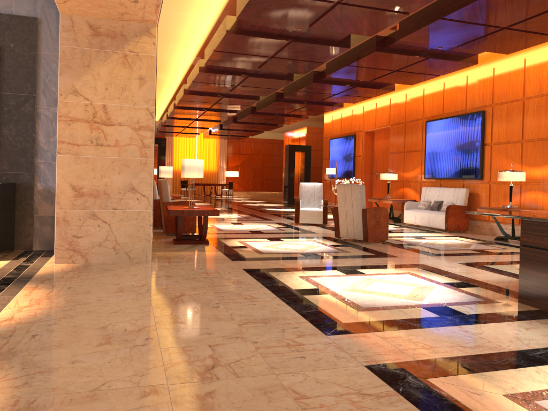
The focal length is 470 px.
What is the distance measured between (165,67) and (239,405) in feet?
42.0

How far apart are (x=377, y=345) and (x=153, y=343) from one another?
133 cm

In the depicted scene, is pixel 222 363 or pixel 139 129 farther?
pixel 139 129

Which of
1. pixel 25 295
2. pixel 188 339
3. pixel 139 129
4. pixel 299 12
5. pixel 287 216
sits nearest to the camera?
pixel 188 339

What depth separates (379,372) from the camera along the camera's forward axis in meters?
2.46

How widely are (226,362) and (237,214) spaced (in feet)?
36.2

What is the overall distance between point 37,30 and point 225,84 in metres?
5.72

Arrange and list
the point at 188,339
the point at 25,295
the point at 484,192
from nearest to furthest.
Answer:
the point at 188,339 < the point at 25,295 < the point at 484,192

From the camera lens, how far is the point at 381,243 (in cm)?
785

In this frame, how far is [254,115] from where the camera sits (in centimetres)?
1688

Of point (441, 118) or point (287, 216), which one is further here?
point (287, 216)

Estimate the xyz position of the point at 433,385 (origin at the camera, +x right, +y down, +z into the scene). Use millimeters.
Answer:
(781, 973, 2319)

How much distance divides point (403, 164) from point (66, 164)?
9.59 metres

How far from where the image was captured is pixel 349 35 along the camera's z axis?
8.11 metres

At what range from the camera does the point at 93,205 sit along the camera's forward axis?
17.4 feet

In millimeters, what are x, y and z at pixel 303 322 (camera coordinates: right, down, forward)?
(207, 946, 3302)

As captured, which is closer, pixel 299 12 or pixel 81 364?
pixel 81 364

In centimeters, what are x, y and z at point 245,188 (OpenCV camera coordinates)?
(-186, 14, 3080)

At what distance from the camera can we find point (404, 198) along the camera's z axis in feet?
41.8

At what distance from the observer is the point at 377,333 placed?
3.11m

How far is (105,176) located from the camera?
533 cm

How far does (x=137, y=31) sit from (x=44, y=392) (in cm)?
427

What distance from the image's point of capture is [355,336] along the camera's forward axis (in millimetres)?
3022
